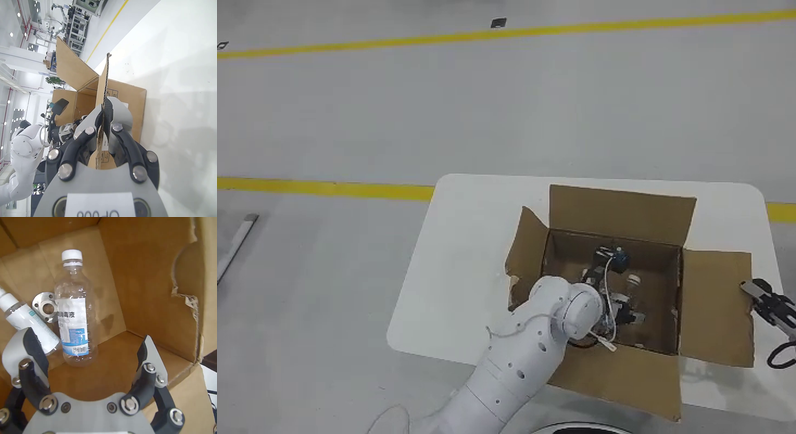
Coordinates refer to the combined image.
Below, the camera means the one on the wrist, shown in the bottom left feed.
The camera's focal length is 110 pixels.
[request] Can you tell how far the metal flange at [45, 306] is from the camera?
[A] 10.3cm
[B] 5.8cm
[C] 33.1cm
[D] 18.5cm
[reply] D
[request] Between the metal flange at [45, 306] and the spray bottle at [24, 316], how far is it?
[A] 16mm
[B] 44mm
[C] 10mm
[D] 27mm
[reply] B
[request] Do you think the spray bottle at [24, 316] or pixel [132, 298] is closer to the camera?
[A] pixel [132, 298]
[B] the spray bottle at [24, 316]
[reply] B
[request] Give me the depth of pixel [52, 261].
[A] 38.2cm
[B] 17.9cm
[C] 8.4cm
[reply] B
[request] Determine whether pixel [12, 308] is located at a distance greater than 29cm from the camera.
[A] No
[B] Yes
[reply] A
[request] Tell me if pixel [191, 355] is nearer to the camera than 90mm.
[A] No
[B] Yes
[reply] A
